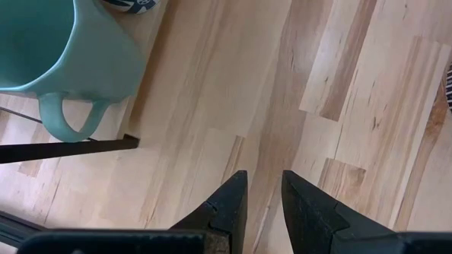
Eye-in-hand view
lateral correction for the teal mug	left 113 mm
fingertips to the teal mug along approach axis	56 mm
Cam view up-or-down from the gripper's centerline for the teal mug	up
